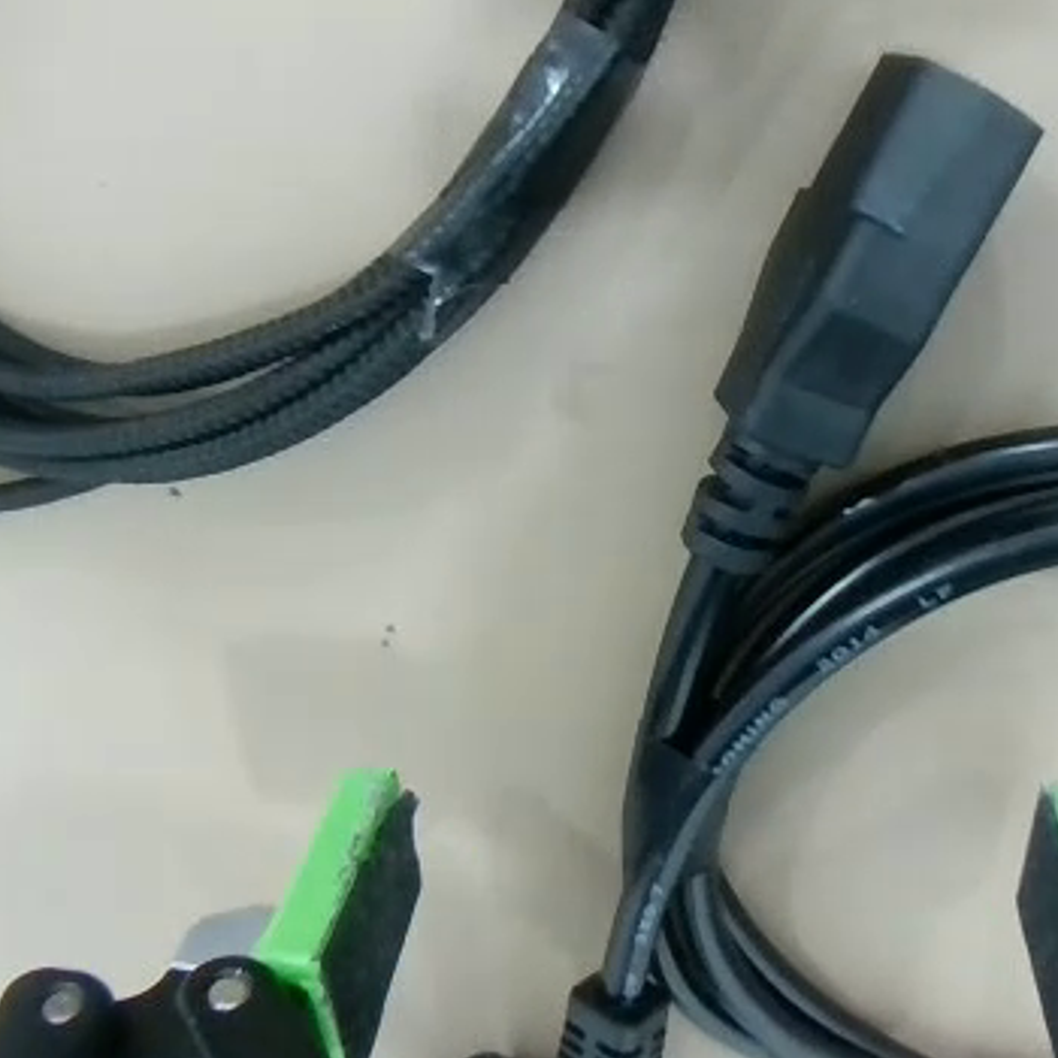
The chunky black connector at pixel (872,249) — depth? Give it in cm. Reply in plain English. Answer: Along the camera's viewing axis, the chunky black connector at pixel (872,249) is 11.1 cm out.
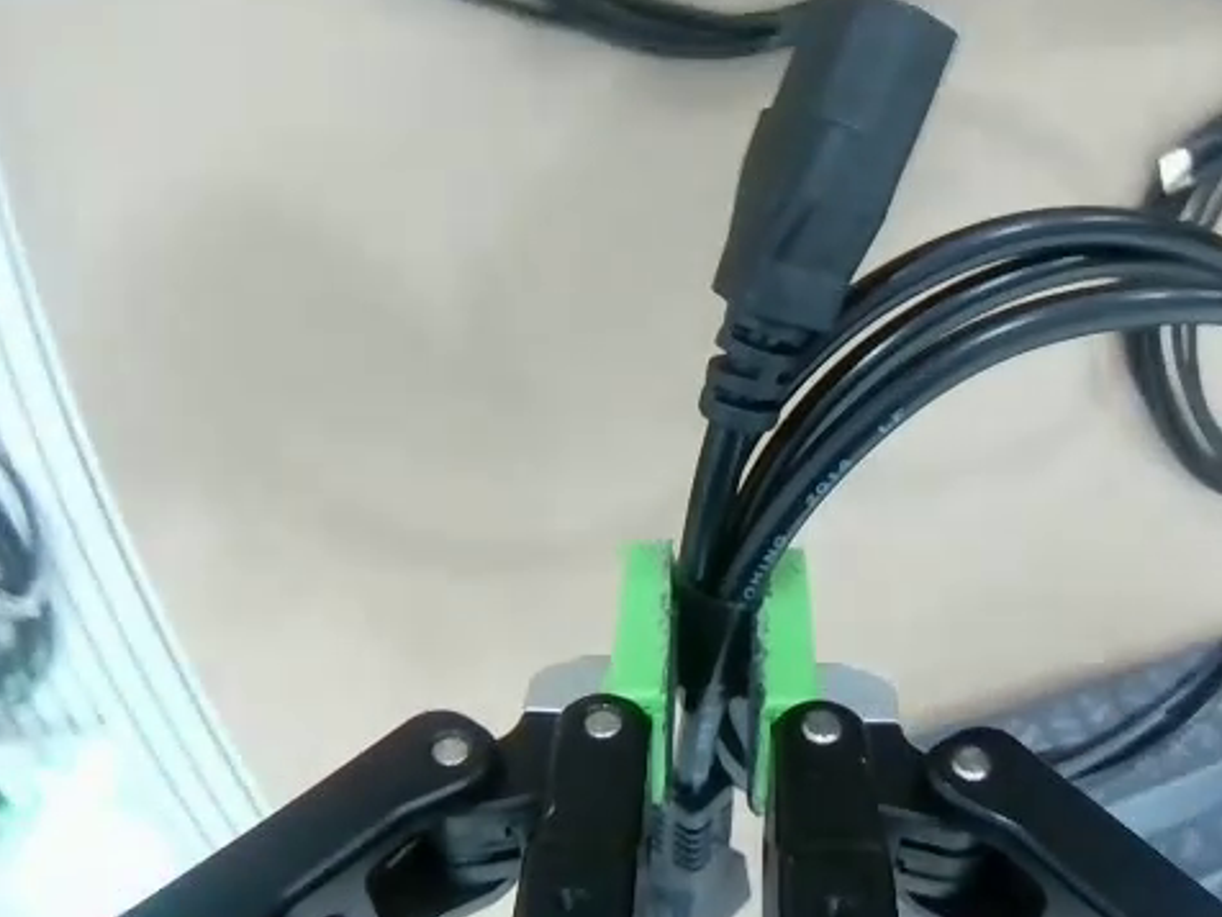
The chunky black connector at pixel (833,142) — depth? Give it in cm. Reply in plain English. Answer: Along the camera's viewing axis, the chunky black connector at pixel (833,142) is 10.6 cm out.
